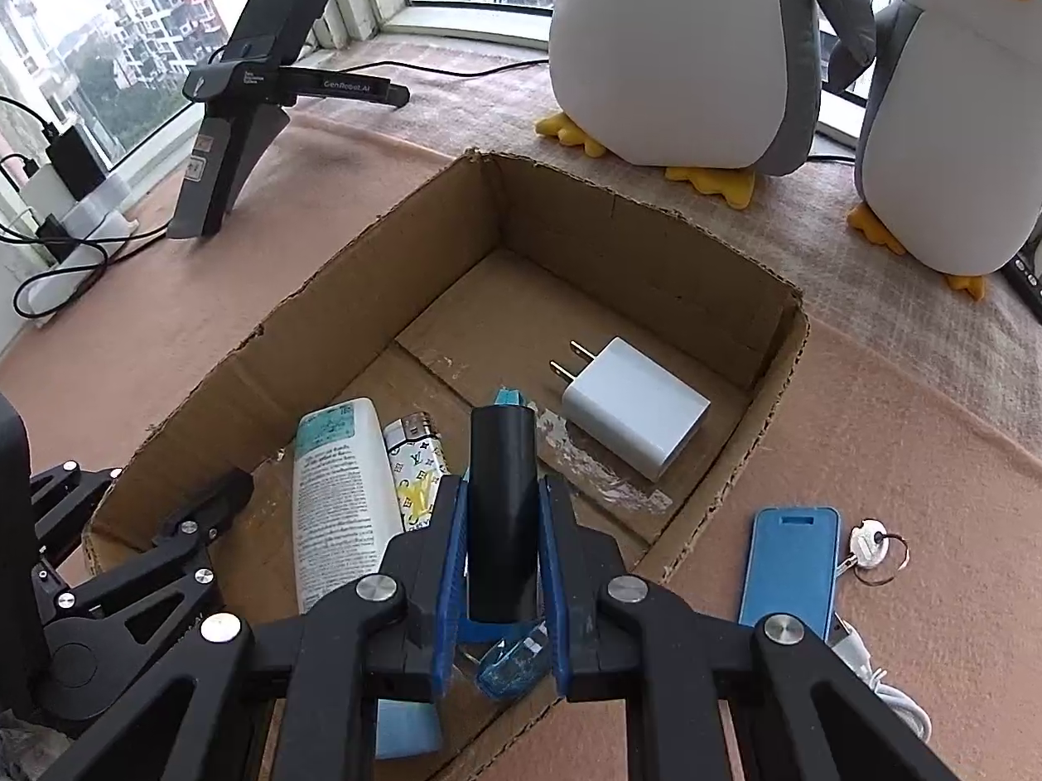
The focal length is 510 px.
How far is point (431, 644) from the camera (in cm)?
6.8
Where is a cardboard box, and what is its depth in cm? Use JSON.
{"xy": [509, 259], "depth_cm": 26.2}
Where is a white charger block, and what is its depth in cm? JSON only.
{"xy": [624, 397], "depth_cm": 18.4}
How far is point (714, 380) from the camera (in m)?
0.21
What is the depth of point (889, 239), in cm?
23.3
